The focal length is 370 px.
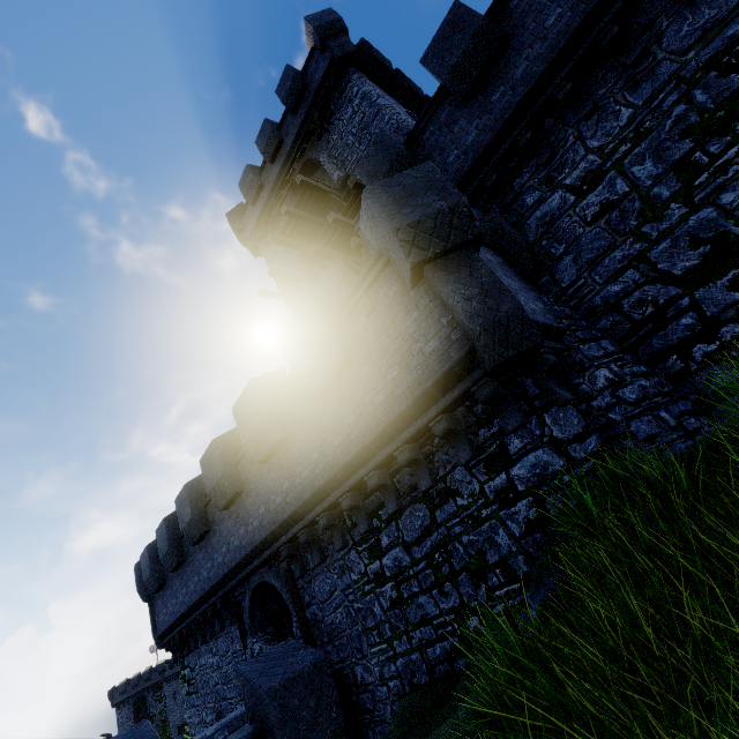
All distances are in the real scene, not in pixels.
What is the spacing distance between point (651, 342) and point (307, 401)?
22.7ft

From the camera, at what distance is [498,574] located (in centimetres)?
571

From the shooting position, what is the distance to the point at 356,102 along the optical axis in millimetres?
15234

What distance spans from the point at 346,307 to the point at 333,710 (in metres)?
7.98

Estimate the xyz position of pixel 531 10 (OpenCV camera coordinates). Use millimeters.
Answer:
(3427, -7573, 7805)

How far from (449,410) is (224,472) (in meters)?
7.60

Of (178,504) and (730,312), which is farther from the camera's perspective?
(178,504)

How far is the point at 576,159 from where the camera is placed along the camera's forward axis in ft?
24.9

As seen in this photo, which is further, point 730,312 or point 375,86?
point 375,86

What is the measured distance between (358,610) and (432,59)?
507 inches

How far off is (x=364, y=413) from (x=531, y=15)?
29.8 feet

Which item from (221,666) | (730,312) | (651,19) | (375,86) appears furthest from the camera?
(375,86)

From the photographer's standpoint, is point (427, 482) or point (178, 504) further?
point (178, 504)

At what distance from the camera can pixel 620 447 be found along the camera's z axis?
18.6ft

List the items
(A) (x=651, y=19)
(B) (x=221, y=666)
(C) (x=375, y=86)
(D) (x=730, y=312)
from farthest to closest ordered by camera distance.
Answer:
1. (C) (x=375, y=86)
2. (B) (x=221, y=666)
3. (A) (x=651, y=19)
4. (D) (x=730, y=312)

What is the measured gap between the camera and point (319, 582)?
29.3 feet

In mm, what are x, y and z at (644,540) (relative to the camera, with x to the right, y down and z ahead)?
(2325, 1447, 3119)

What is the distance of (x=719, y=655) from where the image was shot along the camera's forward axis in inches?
78.3

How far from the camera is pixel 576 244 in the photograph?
7555 mm

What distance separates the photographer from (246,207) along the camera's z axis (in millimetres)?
21094

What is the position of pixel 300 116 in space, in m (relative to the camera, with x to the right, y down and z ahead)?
(-3.22, -11.86, 17.30)

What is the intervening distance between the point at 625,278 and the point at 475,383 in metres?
3.95

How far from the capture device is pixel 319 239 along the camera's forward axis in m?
16.3
